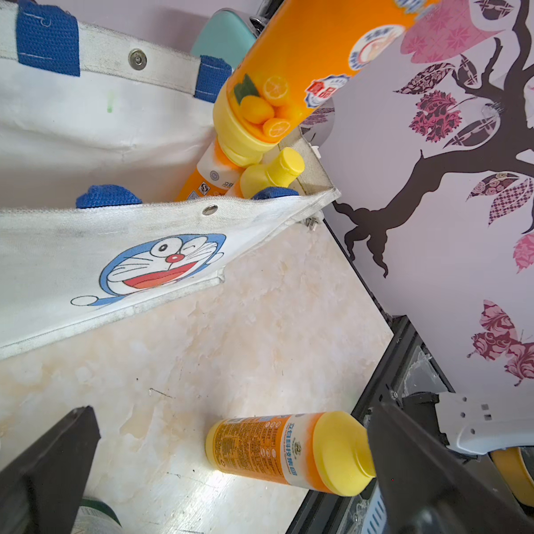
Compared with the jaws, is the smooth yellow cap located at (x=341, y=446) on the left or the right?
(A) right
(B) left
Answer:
A
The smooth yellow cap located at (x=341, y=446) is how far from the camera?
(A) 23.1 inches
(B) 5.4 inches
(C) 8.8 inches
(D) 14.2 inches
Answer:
C
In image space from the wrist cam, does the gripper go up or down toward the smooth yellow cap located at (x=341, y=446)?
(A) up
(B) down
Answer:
B
